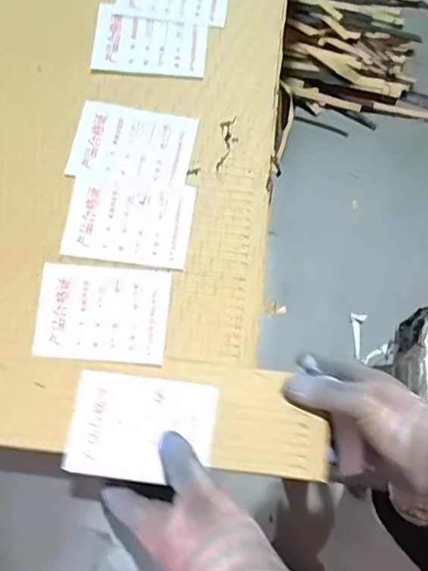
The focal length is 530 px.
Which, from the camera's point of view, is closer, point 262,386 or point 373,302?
point 262,386

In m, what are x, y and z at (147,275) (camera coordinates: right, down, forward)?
(-0.054, -0.008, 0.432)

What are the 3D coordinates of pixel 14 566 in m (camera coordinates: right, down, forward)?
(-0.165, 0.231, 0.425)

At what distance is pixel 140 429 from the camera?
40.4cm

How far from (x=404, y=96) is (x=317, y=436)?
1.22 metres

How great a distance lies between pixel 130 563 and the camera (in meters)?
0.43

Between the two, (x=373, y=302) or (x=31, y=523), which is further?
(x=373, y=302)

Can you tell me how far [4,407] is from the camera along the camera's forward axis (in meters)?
0.40

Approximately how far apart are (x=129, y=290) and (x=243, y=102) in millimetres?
202

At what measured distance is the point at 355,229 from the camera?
149.9 centimetres

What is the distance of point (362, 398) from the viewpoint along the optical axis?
0.39 meters

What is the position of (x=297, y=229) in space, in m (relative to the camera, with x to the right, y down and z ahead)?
(0.241, -0.162, 1.521)

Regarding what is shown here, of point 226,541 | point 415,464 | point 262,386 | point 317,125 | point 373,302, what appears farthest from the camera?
point 373,302

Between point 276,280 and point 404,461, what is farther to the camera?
point 276,280

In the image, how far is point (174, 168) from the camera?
45.9 cm

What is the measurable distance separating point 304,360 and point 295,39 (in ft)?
3.39

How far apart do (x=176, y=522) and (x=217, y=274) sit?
0.19 m

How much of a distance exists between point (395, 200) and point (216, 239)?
3.669 ft

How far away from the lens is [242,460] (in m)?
0.40

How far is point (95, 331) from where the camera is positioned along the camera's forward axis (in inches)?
16.54

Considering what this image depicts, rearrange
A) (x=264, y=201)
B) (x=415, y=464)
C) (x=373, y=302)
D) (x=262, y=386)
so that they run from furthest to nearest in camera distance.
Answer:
(x=373, y=302) → (x=264, y=201) → (x=262, y=386) → (x=415, y=464)

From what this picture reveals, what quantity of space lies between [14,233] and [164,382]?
176 mm

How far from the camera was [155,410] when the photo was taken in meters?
0.41
